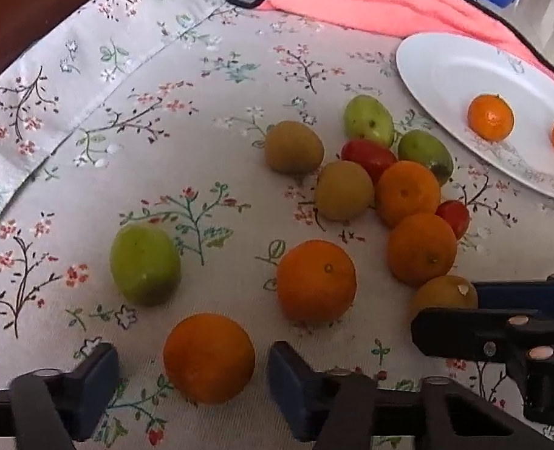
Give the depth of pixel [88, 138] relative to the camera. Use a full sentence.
Pixel [88, 138] sits 0.233 m from the camera.
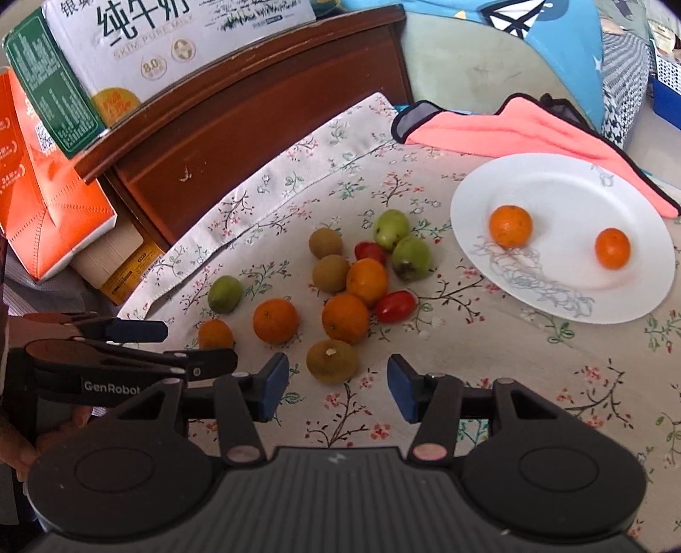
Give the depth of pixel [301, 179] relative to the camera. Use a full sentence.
Pixel [301, 179] sits 0.371 m from the camera.
